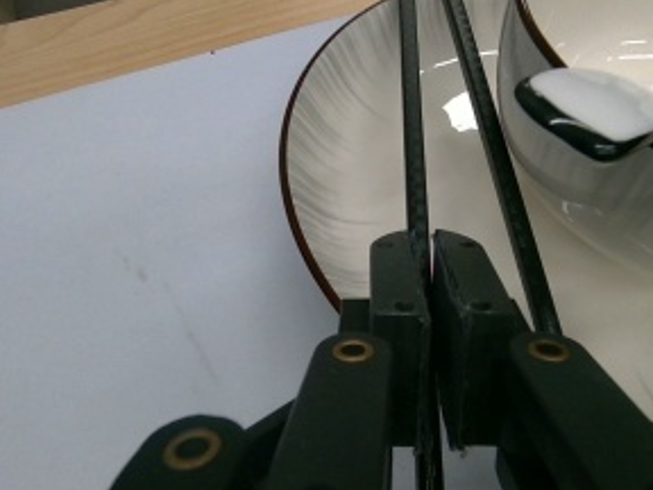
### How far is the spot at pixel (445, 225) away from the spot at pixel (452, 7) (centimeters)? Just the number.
7.5

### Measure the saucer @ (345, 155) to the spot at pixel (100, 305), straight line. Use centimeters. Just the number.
8.7

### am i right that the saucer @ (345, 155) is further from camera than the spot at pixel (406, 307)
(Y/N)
Y

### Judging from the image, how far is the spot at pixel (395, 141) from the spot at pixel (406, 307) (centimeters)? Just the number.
10.5

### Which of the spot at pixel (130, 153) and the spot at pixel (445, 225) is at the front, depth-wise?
spot at pixel (445, 225)

